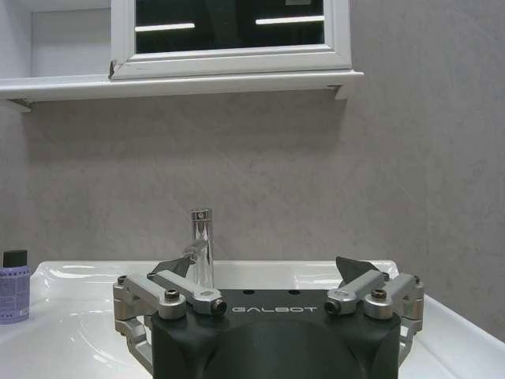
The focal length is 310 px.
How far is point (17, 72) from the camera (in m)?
0.70
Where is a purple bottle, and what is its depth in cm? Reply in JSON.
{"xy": [14, 285], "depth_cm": 52.3}
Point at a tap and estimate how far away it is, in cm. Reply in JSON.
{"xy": [200, 245], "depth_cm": 58.3}
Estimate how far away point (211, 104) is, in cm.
71.4
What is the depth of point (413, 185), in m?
0.68
